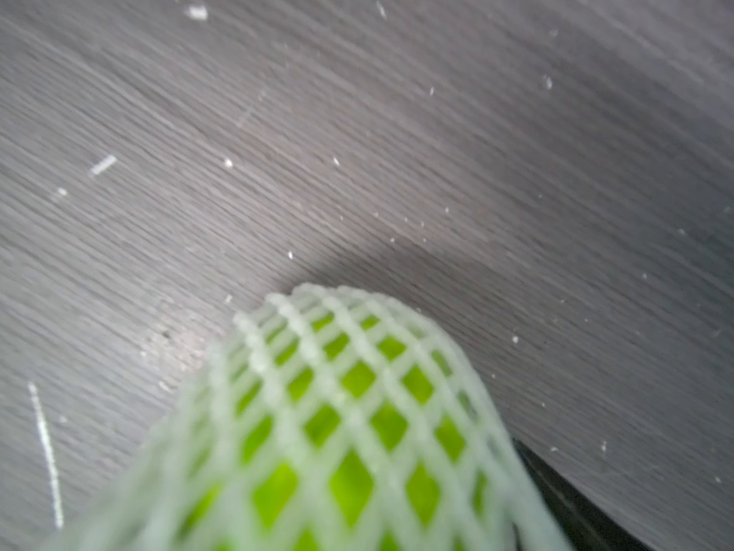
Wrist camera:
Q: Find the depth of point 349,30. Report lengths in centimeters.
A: about 10.1cm
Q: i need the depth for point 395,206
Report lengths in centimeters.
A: about 10.4cm
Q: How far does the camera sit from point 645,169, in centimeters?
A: about 10.7cm
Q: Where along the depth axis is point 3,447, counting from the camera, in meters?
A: about 0.101m
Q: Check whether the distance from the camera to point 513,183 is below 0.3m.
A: yep
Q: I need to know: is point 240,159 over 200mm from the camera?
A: nope
